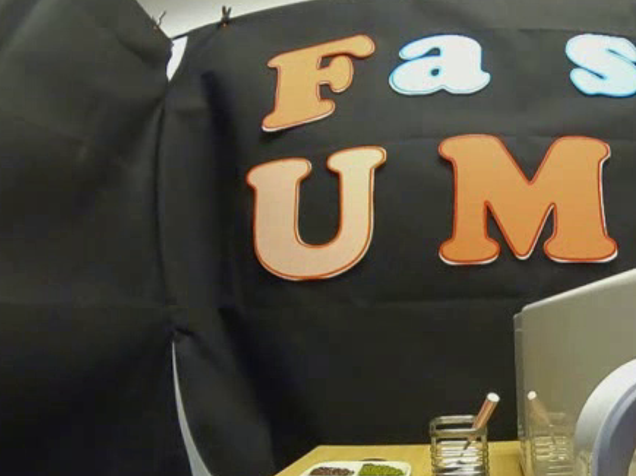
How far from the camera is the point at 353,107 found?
1.090 m

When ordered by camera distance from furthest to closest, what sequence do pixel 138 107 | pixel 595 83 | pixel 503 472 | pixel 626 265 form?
pixel 138 107
pixel 595 83
pixel 626 265
pixel 503 472

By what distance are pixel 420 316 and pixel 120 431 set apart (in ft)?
2.309

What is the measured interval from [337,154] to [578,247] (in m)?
0.578

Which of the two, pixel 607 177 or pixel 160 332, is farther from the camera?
pixel 160 332

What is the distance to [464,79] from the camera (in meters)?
1.044

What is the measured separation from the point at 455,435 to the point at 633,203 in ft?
2.349

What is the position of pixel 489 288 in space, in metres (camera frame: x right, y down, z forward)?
(0.344, 0.112, 0.892)

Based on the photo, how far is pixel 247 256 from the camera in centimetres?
107.7

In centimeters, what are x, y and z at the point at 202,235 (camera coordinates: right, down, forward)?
(-28.2, -1.8, 111.9)

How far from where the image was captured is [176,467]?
3.082 feet

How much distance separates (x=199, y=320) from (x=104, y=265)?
27.3 centimetres

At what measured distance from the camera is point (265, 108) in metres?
1.159

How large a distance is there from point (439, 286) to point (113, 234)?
74.5 cm

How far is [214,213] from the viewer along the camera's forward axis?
1.139m

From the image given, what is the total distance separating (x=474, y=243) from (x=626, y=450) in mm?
869

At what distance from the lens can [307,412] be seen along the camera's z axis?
0.963 meters

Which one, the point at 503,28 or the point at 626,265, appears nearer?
the point at 626,265

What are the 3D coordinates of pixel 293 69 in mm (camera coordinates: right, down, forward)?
(-102, -508, 1184)

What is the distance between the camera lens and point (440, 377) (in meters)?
0.881

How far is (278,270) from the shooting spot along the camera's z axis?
1034mm

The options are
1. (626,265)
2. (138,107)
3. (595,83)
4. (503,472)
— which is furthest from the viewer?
(138,107)
